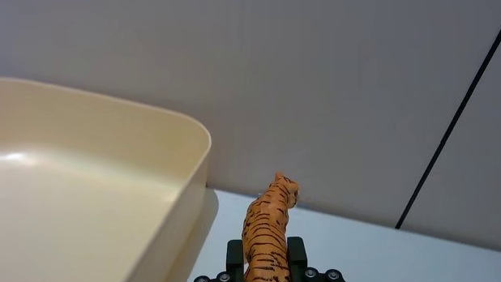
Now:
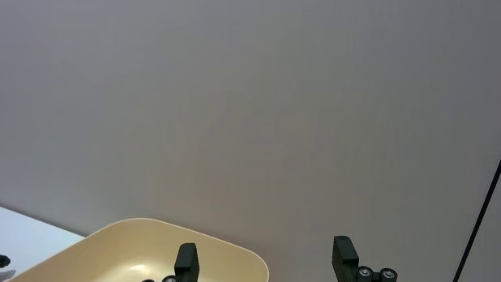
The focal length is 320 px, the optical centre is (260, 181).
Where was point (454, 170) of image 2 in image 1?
out of view
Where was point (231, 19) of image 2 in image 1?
out of view
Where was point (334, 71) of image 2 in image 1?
out of view
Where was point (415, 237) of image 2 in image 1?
[408, 75]
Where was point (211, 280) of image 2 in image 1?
[129, 164]
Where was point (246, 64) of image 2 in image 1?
out of view
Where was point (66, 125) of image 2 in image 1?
out of view
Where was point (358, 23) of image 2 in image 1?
out of view
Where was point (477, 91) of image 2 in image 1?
out of view
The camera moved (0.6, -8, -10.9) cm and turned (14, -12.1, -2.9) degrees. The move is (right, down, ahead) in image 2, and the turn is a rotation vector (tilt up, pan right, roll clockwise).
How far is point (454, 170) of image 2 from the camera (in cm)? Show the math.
Same point in image 1: out of view, so can't triangulate
Depth by eye ≈ 31.6 cm
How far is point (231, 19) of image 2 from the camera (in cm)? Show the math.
Same point in image 1: out of view, so can't triangulate
Depth by eye ≈ 34.0 cm
